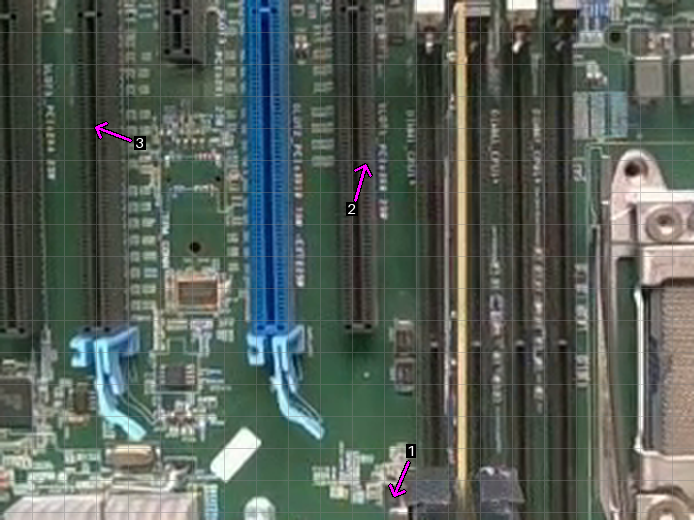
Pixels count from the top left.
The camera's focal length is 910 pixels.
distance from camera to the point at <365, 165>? 8.4 inches
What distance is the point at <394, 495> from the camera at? 8.8 inches
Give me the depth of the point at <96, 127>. 8.6 inches
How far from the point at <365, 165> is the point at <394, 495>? 3.2 inches
